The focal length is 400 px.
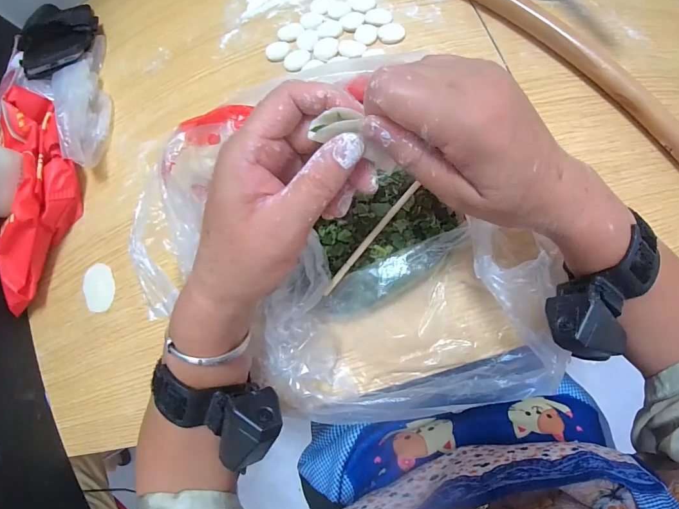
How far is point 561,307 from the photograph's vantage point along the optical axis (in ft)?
0.66

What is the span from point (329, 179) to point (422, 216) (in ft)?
0.38

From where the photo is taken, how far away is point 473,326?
0.27m

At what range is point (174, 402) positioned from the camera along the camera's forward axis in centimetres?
22.8

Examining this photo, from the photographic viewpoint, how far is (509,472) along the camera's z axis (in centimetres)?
19.5

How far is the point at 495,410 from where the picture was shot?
1.156ft

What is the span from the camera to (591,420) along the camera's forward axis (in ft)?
1.14

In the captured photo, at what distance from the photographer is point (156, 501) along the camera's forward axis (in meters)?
0.24

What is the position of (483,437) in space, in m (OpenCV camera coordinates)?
(0.133, 0.170, 0.326)

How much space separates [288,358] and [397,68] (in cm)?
19.7

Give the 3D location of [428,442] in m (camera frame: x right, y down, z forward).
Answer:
(0.083, 0.178, 0.340)

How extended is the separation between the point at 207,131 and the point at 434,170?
0.16 m

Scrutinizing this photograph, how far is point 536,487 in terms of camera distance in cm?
17.9

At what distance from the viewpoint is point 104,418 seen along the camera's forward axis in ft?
1.11

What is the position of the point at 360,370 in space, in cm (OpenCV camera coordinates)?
(1.5, 8.7, 29.1)
